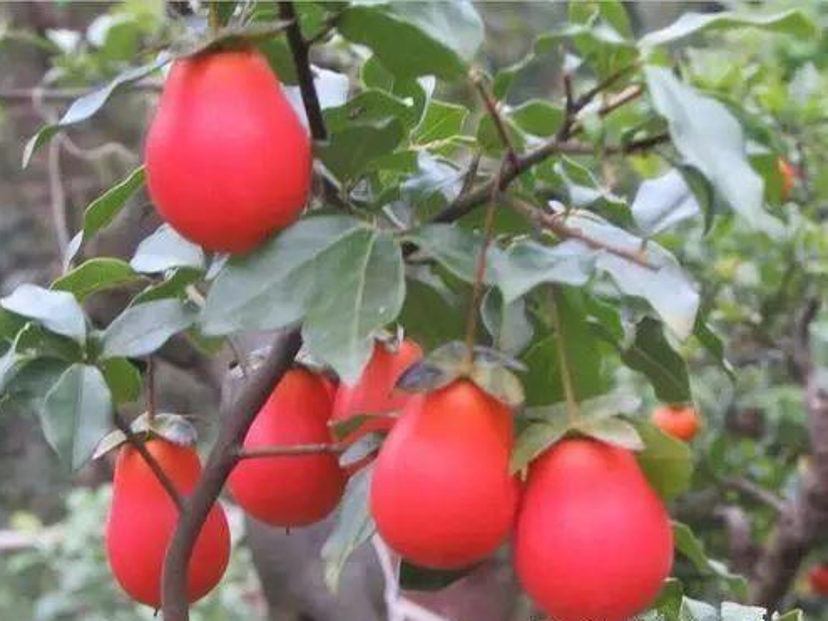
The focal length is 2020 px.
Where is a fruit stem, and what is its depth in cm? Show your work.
Pixel: (482, 268)
Edges: (465, 370), (504, 159)
Apparent span = √((504 - 465)² + (370 - 159)²) = 215 px
Real span ≈ 5.4 cm
Depth = focal length · real span / apparent span = 2020 · 5.4 / 215 = 50.7 cm
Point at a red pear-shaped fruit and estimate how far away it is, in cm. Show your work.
Pixel: (226, 153)
Edges: (216, 52), (238, 251)
Apparent span = √((238 - 216)² + (251 - 52)²) = 200 px
Real span ≈ 4.9 cm
Depth = focal length · real span / apparent span = 2020 · 4.9 / 200 = 49.5 cm
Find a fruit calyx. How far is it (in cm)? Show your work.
Pixel: (467, 369)
Edges: (408, 369), (517, 377)
Apparent span = √((517 - 408)² + (377 - 369)²) = 109 px
Real span ≈ 2.7 cm
Depth = focal length · real span / apparent span = 2020 · 2.7 / 109 = 50.0 cm
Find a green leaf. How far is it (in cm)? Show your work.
Pixel: (728, 22)
Edges: (639, 39), (810, 20)
Apparent span = √((810 - 639)² + (39 - 20)²) = 172 px
Real span ≈ 4.2 cm
Depth = focal length · real span / apparent span = 2020 · 4.2 / 172 = 49.3 cm
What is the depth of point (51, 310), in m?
0.554
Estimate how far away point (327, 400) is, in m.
0.597
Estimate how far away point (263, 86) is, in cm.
49.7
